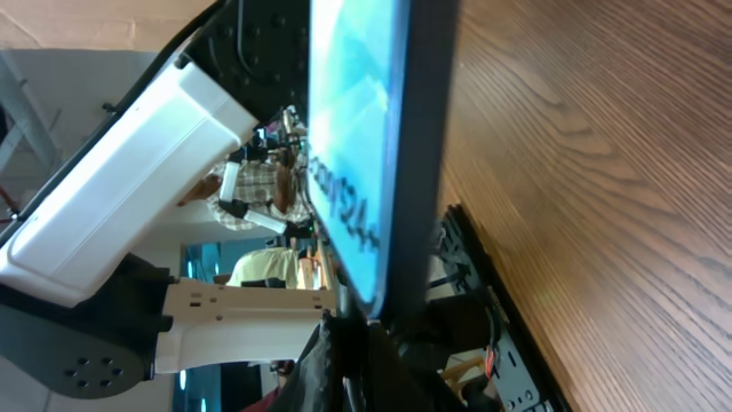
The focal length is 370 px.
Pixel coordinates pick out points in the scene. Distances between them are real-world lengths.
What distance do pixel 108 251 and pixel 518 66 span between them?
39.9 centimetres

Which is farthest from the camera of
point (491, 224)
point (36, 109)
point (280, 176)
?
point (36, 109)

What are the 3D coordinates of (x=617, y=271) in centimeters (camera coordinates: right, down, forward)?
(20.3, 5.4, 29.3)

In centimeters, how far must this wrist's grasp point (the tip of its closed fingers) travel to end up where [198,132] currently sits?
16.8

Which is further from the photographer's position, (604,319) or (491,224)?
(491,224)

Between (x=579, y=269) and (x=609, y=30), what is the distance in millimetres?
198

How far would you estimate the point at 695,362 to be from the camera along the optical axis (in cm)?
24.4

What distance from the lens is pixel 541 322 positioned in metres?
0.38

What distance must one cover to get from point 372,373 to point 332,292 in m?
0.32

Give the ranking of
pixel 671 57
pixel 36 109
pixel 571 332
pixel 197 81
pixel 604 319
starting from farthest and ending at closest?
1. pixel 36 109
2. pixel 571 332
3. pixel 604 319
4. pixel 671 57
5. pixel 197 81

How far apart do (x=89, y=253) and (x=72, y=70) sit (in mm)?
4066

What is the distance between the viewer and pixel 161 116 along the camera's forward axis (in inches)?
8.02

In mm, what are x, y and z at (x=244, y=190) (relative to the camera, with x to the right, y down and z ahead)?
(-620, -72, 1945)

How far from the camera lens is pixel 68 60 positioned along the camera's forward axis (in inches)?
127.07

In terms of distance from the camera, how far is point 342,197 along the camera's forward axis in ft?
0.24

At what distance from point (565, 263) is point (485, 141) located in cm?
17.4

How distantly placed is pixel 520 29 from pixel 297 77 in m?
0.28

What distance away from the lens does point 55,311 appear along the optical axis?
247 mm

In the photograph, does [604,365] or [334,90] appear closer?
[334,90]

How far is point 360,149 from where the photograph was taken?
2.41 inches

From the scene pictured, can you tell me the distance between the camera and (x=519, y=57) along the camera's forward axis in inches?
15.03

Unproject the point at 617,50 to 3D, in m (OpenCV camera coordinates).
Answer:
(0.194, -0.117, 0.281)

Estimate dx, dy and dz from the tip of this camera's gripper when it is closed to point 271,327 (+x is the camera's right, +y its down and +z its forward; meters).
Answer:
(-0.079, 0.073, 0.228)

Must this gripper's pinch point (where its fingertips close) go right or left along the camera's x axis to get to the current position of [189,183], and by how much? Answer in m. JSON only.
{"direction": "left", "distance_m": 0.107}

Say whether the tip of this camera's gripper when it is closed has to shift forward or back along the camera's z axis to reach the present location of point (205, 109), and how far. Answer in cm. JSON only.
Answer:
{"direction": "forward", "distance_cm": 10.9}

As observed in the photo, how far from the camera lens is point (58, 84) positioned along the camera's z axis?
129.66 inches

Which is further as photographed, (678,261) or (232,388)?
(232,388)
